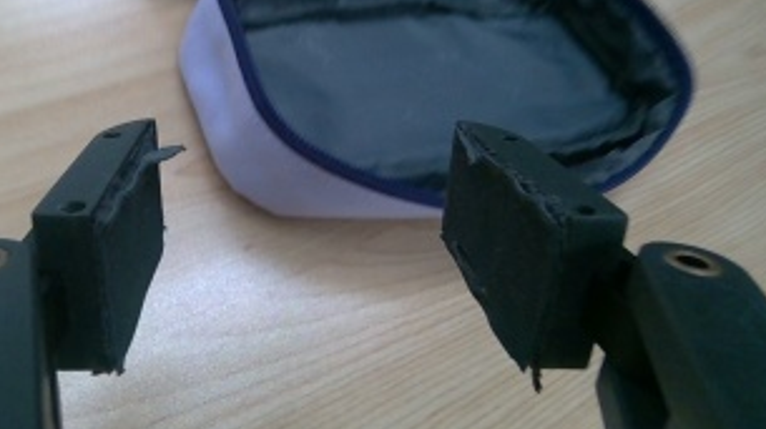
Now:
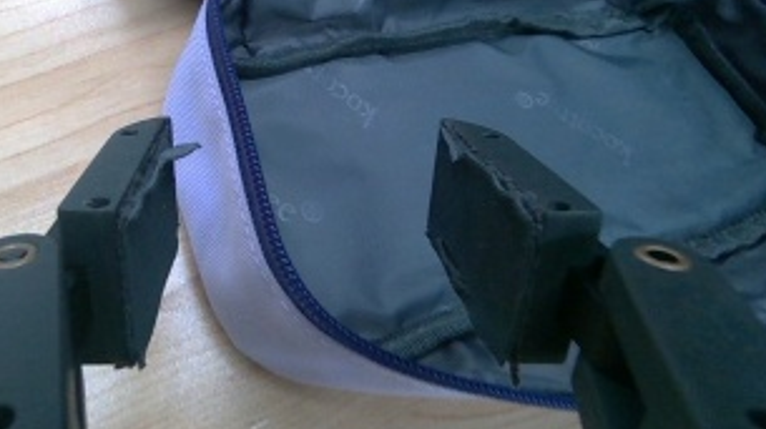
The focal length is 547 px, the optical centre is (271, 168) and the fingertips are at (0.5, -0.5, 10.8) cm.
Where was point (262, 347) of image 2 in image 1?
[260, 188]
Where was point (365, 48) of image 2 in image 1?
[324, 16]
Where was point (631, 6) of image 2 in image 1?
out of view
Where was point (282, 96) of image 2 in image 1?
[264, 42]
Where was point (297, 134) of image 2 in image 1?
[278, 66]
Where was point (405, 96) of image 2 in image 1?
[354, 48]
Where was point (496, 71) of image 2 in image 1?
[421, 36]
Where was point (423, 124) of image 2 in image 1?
[366, 66]
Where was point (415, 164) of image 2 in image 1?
[363, 93]
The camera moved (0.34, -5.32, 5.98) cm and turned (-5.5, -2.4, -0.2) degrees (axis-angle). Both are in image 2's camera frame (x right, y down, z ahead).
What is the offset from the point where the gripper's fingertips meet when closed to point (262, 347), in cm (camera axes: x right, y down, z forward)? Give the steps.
Same point in image 1: (260, 188)
Lens distortion: small
Corrected for the turn = (260, 188) rotated by (5.5, 2.4, 0.2) degrees = (283, 135)
Disparity in y = 135 - 347 = -212 px
Pixels from centre = 135 - 168 = -33 px
Depth = (focal length * move down - pixels from centre * move ahead) / disparity = (547 * (-5.32) - (-33) * 5.98) / (-212) = (-2910.04 - (-197.34)) / (-212) = -2712.7 / (-212) = 12.8 cm
Right of the camera = (x - centre x) * depth / focal length = (262 - 271) * 12.8 / 547 = -0.2 cm
Down from the camera = (y - centre y) * depth / focal length = (347 - 168) * 12.8 / 547 = 4.2 cm
From the fingertips = (right, down, depth) - fingertips = (-0.2, 4.2, 12.8) - (0.5, -0.5, 10.8) = (-0.7, 4.7, 2.0) cm
Between the fingers? no
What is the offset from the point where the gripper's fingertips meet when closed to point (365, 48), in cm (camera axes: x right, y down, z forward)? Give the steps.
Same point in image 1: (324, 16)
Lens distortion: small
Corrected for the turn = (324, 16) rotated by (5.5, 2.4, 0.2) degrees = (350, -43)
Disparity in y = -43 - 48 = -91 px
Pixels from centre = -43 - 168 = -211 px
Depth = (focal length * move down - pixels from centre * move ahead) / disparity = (547 * (-5.32) - (-211) * 5.98) / (-91) = (-2910.04 - (-1261.78)) / (-91) = -1648.26 / (-91) = 18.1 cm
Right of the camera = (x - centre x) * depth / focal length = (365 - 271) * 18.1 / 547 = 3.1 cm
Down from the camera = (y - centre y) * depth / focal length = (48 - 168) * 18.1 / 547 = -4.0 cm
From the fingertips = (right, down, depth) - fingertips = (3.1, -4.0, 18.1) - (0.5, -0.5, 10.8) = (2.6, -3.5, 7.3) cm
Between the fingers? no
